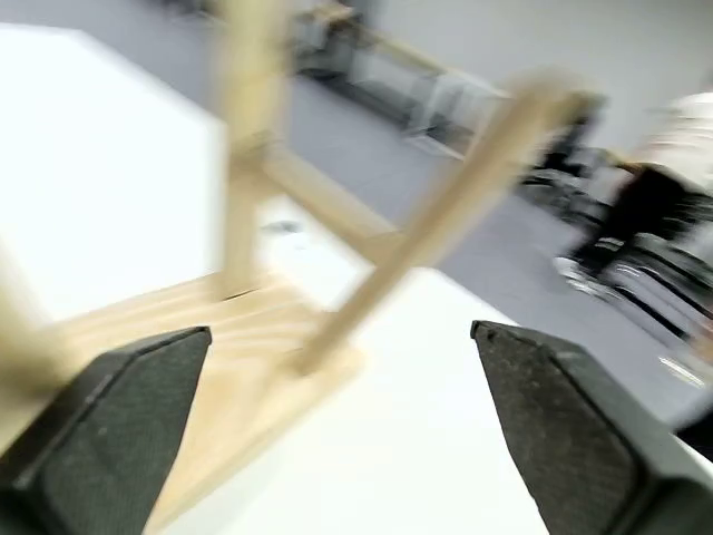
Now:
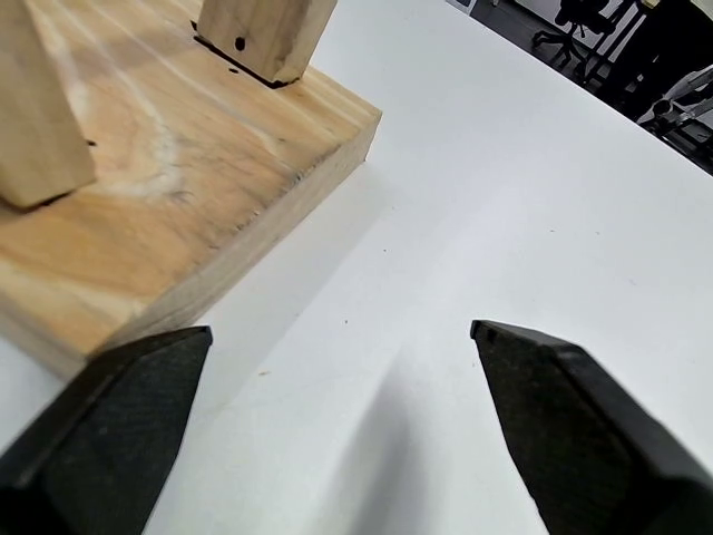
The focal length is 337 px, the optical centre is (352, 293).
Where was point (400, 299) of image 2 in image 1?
out of view
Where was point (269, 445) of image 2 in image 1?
out of view
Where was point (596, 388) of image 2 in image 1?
on the gripper
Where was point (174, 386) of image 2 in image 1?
on the gripper
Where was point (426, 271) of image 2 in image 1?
out of view
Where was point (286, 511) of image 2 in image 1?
out of view
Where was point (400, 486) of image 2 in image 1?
out of view
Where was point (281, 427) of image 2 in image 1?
out of view
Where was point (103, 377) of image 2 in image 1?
on the gripper
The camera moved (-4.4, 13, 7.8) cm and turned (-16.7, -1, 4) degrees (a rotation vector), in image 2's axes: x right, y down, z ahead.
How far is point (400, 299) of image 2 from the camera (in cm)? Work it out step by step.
Match in image 1: out of view, so can't triangulate
Depth: about 13.1 cm
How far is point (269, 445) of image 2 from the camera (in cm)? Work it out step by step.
Match in image 1: out of view, so can't triangulate
Depth: about 9.2 cm
